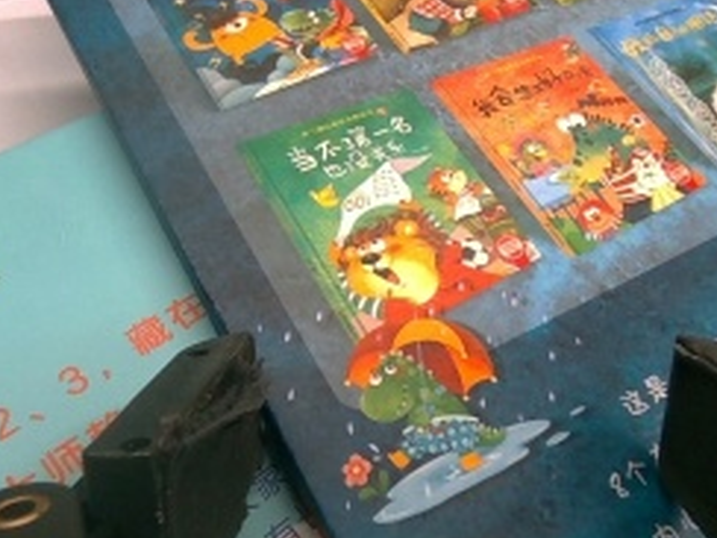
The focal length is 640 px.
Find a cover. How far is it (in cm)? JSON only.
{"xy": [262, 39], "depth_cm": 17.8}
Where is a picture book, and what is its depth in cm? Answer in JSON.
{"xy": [592, 166], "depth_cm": 16.8}
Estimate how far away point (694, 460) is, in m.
0.093
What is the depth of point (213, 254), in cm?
13.9
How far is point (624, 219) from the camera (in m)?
0.161
